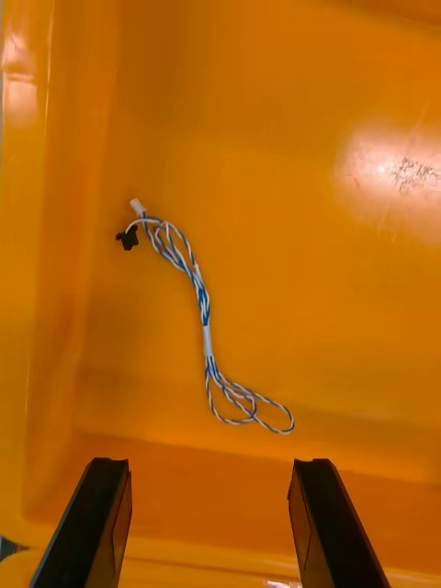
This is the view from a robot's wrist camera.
The depth at the spot at (341,67) is 17.7 centimeters.
The distance between the camera and the spot at (162,371) comes out to 22.9 centimeters.
The depth of the spot at (118,405) is 23.6 centimeters.
In camera coordinates, the spot at (38,438) has a depth of 18.3 centimeters.
When the spot at (251,380) and the spot at (302,162) are compared by camera distance, the farther is the spot at (251,380).
